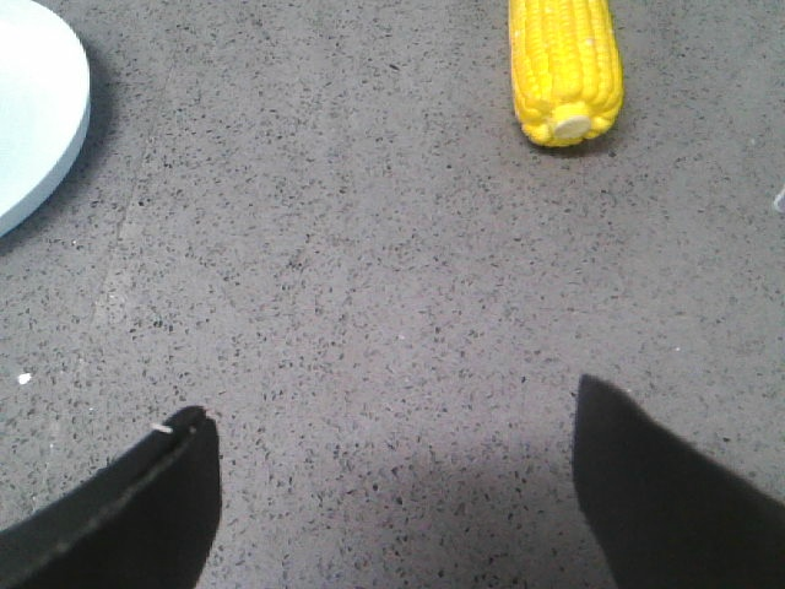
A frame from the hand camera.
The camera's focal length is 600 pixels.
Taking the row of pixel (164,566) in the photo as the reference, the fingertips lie above it.
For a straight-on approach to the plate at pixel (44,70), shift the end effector 0.190 metres left and 0.061 metres up.
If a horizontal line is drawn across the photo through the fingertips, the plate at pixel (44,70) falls above it.
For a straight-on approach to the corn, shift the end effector 0.076 metres right and 0.056 metres up.
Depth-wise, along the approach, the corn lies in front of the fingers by 0.189 metres.
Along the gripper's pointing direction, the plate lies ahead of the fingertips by 0.247 metres.
